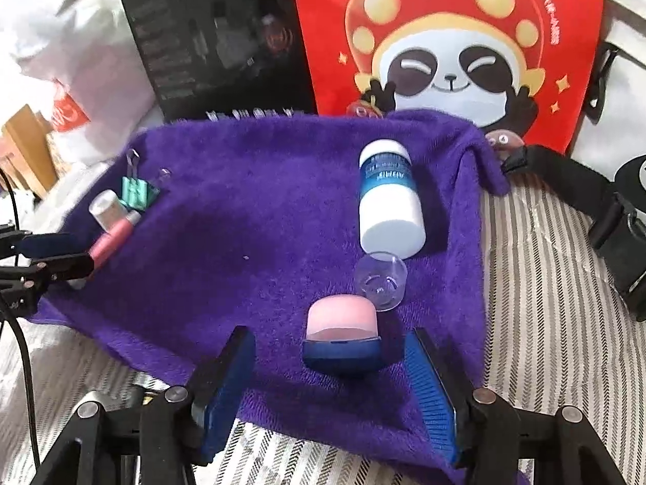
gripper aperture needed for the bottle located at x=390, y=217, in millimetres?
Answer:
33
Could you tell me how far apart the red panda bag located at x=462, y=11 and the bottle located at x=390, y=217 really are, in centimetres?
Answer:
15.6
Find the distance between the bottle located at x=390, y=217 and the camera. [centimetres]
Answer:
15.7
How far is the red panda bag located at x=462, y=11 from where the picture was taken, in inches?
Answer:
6.0
